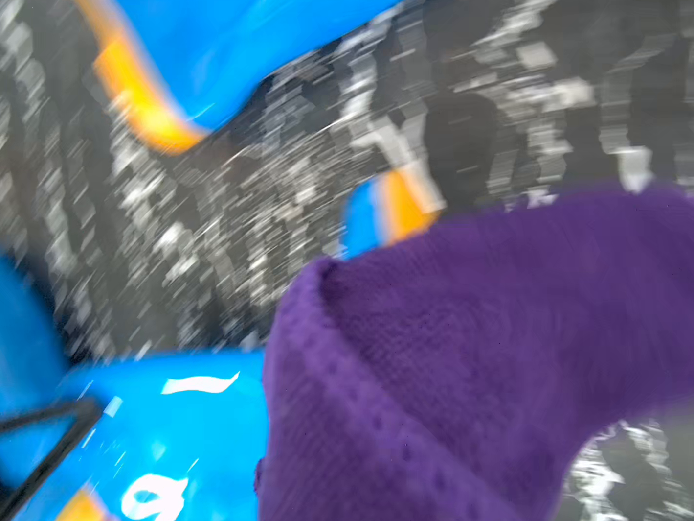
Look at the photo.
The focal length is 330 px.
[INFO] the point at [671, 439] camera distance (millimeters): 201
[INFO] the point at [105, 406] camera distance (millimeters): 268
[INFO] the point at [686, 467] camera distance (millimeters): 200
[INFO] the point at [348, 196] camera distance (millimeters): 260
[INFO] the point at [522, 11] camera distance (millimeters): 213
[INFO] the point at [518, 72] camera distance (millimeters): 216
